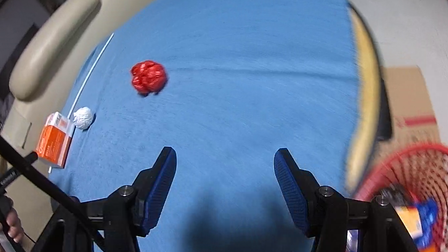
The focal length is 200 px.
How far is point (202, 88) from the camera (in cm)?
32.5
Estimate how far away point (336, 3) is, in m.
0.310
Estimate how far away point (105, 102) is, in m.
0.445
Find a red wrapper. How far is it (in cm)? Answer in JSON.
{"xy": [149, 77], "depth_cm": 34.5}
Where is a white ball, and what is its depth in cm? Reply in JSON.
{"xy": [83, 117], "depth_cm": 39.5}
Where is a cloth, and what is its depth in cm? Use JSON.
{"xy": [253, 62], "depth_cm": 31.0}
